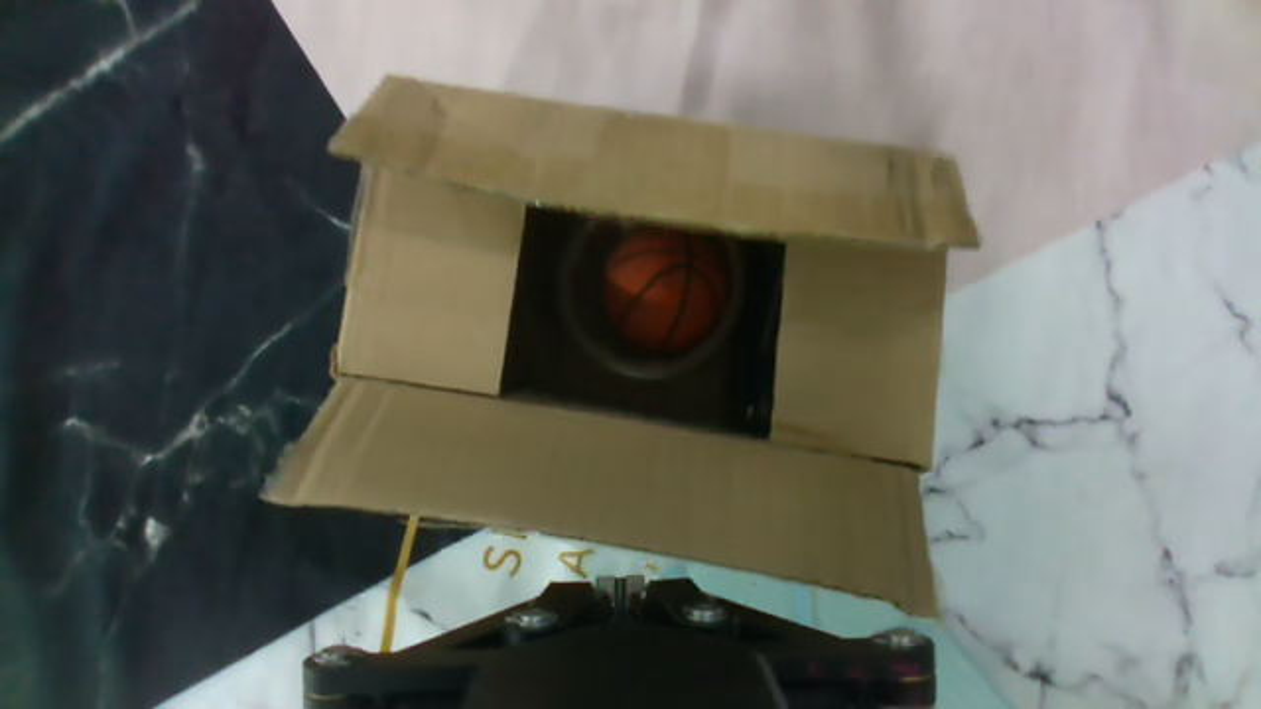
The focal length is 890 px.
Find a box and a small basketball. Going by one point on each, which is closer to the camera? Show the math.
Box: pixel (781, 499), depth: about 30.3 cm
Small basketball: pixel (666, 268), depth: about 39.1 cm
Comparison: 30.3 < 39.1
Closer: box
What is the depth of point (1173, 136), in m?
0.445
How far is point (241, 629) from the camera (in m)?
0.447
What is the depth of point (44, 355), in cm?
45.6
